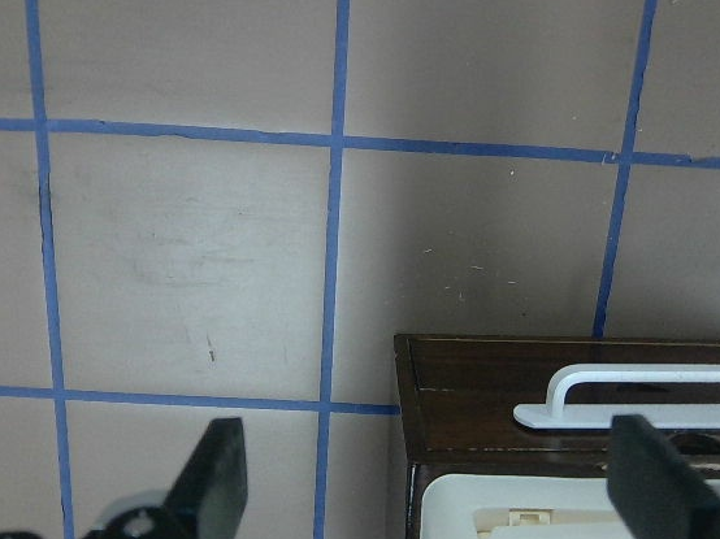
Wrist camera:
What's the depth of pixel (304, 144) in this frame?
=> 501 mm.
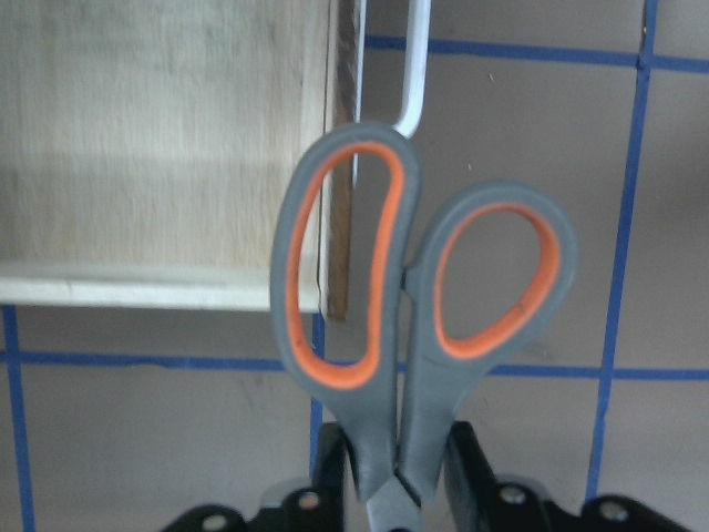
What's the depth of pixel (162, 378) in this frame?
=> 403 mm.
